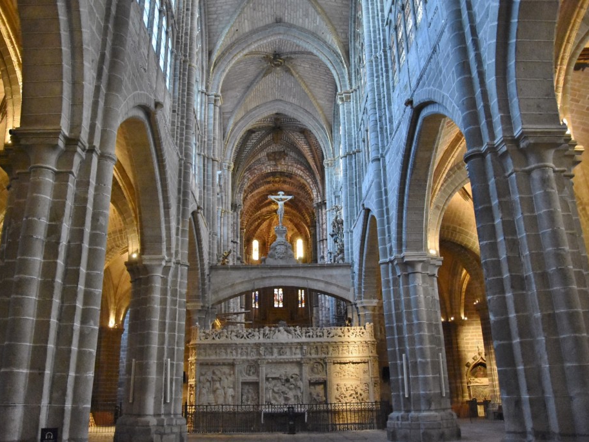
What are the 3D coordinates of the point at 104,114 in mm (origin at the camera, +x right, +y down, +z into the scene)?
(-3239, -1818, 9305)

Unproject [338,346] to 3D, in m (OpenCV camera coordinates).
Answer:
(1.54, 4.40, 19.27)

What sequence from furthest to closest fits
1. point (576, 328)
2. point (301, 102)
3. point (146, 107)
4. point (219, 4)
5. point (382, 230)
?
point (301, 102)
point (219, 4)
point (382, 230)
point (146, 107)
point (576, 328)

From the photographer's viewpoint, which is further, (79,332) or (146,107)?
(146,107)

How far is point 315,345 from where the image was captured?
63.3 ft

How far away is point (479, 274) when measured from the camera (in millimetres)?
25803

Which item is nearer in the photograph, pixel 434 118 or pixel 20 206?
pixel 20 206

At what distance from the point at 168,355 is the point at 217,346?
16.5ft

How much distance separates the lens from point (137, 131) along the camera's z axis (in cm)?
1307

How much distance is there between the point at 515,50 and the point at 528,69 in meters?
0.35

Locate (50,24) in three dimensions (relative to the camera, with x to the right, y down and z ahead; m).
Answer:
(-3.71, -2.99, 8.27)

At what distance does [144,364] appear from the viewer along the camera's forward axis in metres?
13.6

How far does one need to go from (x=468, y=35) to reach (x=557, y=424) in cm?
634

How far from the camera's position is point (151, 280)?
14477 millimetres

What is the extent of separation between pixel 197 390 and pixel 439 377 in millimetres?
8623

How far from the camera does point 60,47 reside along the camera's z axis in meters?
8.33

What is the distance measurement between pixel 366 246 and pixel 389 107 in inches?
230

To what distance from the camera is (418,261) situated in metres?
14.9

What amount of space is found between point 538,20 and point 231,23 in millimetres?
20226

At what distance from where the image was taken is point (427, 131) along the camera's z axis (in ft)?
44.2

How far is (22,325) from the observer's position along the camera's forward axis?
7248mm

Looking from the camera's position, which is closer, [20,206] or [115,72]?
[20,206]

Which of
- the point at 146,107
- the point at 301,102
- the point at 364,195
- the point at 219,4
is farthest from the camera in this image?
the point at 301,102
